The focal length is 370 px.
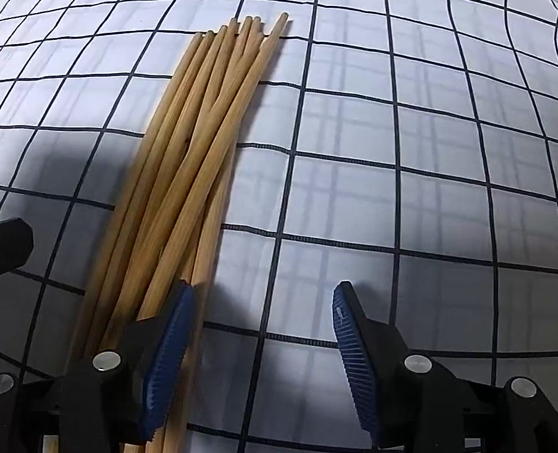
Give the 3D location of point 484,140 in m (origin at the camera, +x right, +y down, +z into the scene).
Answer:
(0.107, -0.043, 0.164)

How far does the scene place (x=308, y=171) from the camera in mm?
156

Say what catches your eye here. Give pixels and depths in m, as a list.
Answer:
- loose chopsticks (190,183): 0.151 m

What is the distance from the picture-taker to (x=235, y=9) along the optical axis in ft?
0.659

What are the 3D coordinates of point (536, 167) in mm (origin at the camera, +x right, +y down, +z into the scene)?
(138, -29, 158)

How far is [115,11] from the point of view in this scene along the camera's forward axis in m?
0.206

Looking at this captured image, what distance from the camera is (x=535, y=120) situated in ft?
0.561

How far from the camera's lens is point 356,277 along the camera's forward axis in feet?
0.454

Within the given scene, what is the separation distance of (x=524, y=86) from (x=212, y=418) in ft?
0.808

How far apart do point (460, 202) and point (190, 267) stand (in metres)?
0.119

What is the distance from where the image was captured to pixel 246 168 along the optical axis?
0.156 m

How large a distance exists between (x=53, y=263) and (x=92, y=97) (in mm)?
95

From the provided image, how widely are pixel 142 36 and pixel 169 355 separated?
190 millimetres

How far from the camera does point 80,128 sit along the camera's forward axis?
0.165 metres

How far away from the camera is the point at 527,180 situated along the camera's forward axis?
15.6 centimetres

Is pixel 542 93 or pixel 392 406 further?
pixel 542 93

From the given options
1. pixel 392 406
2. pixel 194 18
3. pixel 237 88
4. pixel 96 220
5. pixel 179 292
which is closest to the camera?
pixel 392 406
